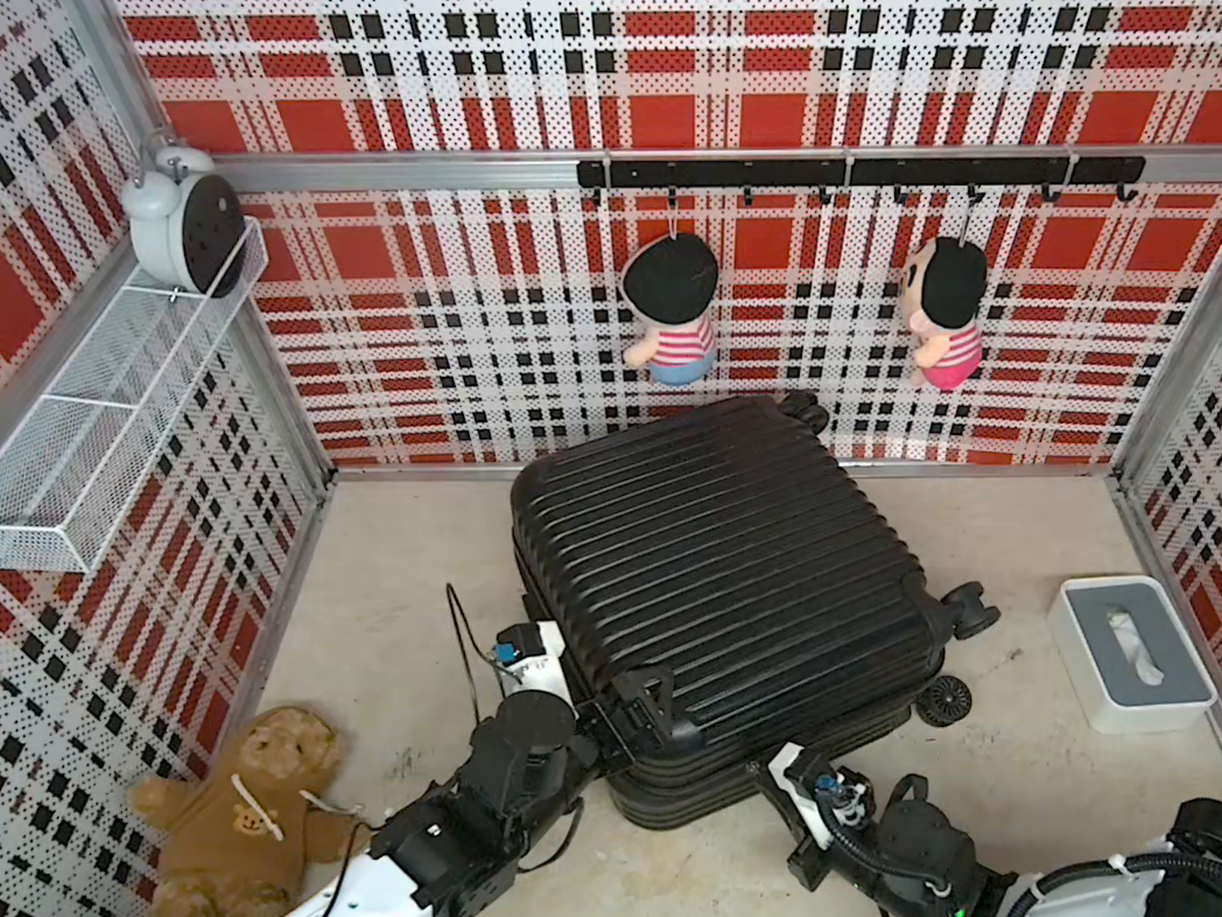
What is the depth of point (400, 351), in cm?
112.8
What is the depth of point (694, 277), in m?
0.943
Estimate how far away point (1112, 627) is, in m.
1.015
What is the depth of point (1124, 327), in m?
1.104
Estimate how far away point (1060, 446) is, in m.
1.254
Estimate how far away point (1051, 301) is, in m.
1.084
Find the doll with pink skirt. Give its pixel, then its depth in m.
(947, 282), 0.976 m
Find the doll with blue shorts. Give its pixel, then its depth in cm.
(667, 279), 93.9 cm
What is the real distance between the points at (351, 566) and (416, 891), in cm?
69.0
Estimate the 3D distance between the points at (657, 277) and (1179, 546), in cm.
80.2
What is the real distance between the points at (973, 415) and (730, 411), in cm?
43.0
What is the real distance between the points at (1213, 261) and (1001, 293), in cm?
24.3
